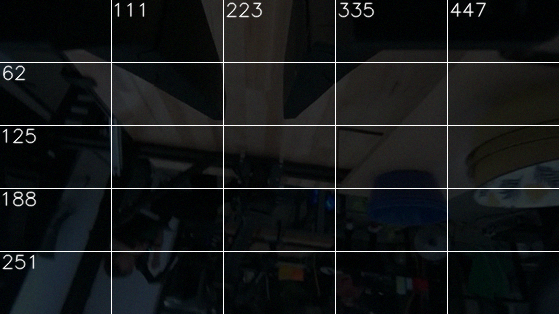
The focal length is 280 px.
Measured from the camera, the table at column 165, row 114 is 0.647 metres away.
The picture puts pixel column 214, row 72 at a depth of 0.093 metres.
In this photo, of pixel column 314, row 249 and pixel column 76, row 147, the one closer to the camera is pixel column 76, row 147.
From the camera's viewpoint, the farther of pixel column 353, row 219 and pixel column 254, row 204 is pixel column 353, row 219.
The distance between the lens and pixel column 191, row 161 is 0.832 metres.
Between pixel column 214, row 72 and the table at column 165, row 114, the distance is 0.606 metres.
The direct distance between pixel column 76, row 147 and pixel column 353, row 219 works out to 3.690 metres.
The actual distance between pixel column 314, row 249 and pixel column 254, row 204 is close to 1.831 metres.
